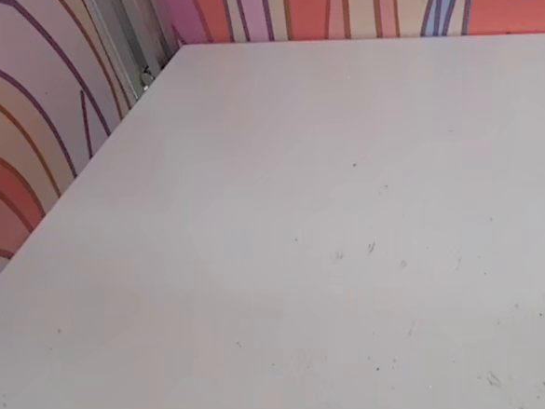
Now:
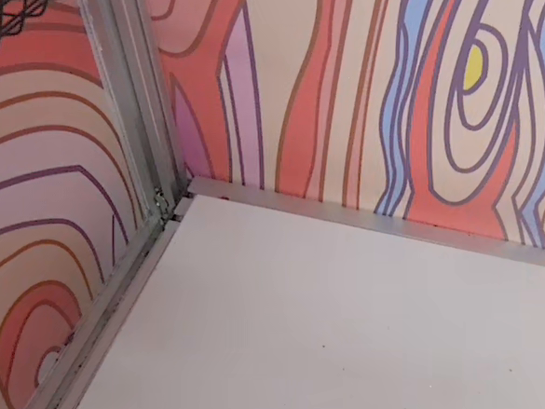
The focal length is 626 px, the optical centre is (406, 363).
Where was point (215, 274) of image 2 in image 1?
[202, 117]
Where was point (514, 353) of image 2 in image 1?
out of view
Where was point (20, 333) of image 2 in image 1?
out of view
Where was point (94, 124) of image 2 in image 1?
out of view
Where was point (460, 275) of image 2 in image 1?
out of view
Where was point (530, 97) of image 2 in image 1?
out of view
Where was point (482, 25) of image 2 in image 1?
out of view
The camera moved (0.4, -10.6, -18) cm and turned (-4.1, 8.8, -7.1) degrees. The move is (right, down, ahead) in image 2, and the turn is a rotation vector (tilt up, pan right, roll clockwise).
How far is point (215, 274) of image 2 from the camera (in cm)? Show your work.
Match in image 1: (202, 117)
Lens distortion: small, but non-square pixels can throw off triangulation
Depth ≈ 50.7 cm
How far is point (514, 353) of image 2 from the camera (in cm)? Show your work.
Match in image 1: out of view, so can't triangulate
Depth ≈ 49.0 cm
